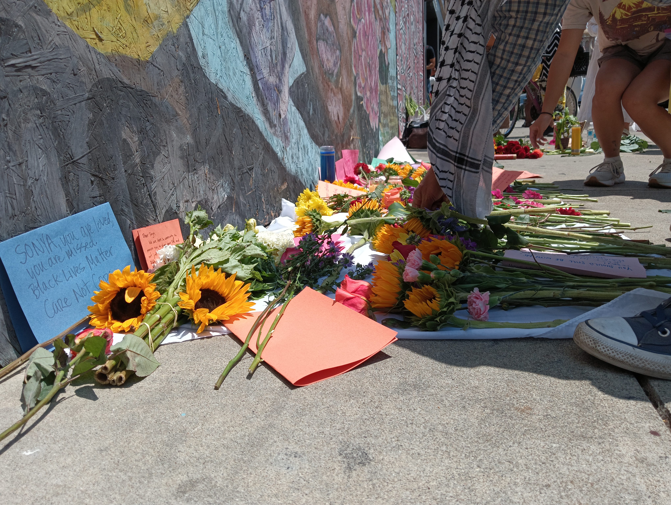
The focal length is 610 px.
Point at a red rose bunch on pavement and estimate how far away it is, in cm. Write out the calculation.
Position in the image: (518, 150)
Edge pixels: (496, 147), (542, 155)
Size in the image = sqrt((542 - 496)^2 + (155 - 147)^2) = 47 px
Actual size ≈ 19.4 cm
Distance from the camera = focal length * actual size / size in the image = 610 * 19.4 / 47 = 251.8 cm
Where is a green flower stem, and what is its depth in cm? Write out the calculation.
Position in the image: (501, 325)
Edge pixels: (447, 322), (565, 321)
Size in the image = sqrt((565 - 447)^2 + (322 - 321)^2) = 118 px
Actual size ≈ 15.8 cm
Distance from the camera = focal length * actual size / size in the image = 610 * 15.8 / 118 = 81.7 cm
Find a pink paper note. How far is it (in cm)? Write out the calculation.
Position in the image: (580, 264)
Edge pixels: (505, 256), (645, 270)
Size in the image = sqrt((645 - 505)^2 + (270 - 256)^2) = 141 px
Actual size ≈ 21.0 cm
Distance from the camera = focal length * actual size / size in the image = 610 * 21.0 / 141 = 90.9 cm
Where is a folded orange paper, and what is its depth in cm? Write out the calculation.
Position in the image: (315, 339)
Edge pixels: (225, 325), (396, 339)
Size in the image = sqrt((396 - 225)^2 + (339 - 325)^2) = 172 px
Actual size ≈ 22.6 cm
Distance from the camera = focal length * actual size / size in the image = 610 * 22.6 / 172 = 80.2 cm
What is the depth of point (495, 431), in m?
0.661
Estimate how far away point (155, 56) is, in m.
0.974
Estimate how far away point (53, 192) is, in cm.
83.7
